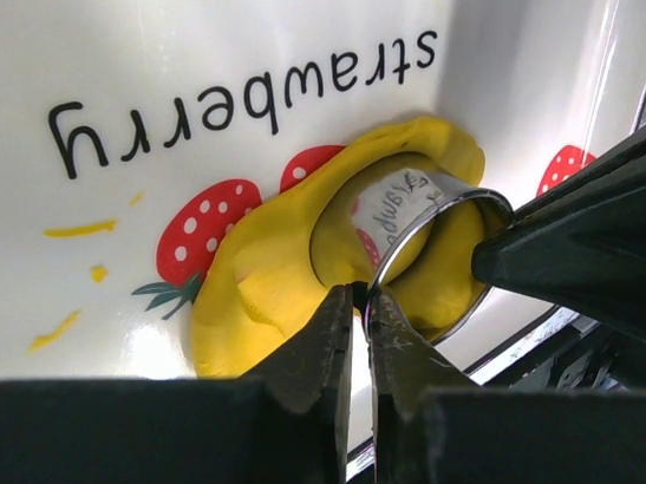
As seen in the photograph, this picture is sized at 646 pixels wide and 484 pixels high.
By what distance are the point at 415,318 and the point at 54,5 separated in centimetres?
13.3

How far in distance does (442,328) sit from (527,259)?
3.9cm

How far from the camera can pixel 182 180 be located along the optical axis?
0.127m

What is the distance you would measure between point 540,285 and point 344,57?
0.091 metres

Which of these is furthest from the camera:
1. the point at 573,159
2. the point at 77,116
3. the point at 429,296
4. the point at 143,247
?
the point at 573,159

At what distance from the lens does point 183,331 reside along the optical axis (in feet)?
0.495

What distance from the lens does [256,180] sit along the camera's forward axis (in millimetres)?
139

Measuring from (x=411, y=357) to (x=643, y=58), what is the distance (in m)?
0.219

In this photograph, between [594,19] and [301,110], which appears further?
[594,19]

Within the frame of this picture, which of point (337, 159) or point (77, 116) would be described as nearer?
point (77, 116)

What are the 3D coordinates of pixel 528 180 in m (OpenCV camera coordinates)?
(0.092, -0.028, 0.218)

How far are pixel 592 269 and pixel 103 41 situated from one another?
0.454 ft

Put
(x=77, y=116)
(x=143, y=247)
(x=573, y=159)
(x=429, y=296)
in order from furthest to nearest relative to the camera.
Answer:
1. (x=573, y=159)
2. (x=429, y=296)
3. (x=143, y=247)
4. (x=77, y=116)

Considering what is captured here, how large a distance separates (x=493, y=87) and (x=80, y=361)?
15.5 cm

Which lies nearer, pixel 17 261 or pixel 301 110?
pixel 17 261

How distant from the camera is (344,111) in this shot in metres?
0.144

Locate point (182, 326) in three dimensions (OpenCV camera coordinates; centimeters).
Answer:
(-4.0, 2.4, 15.0)

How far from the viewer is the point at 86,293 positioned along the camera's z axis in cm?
12.8

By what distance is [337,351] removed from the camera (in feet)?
0.310

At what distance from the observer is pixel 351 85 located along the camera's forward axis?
0.141 meters

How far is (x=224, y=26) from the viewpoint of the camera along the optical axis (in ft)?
0.373

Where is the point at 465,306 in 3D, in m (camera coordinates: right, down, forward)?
(0.050, 0.022, 0.173)

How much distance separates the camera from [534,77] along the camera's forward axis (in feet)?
0.609
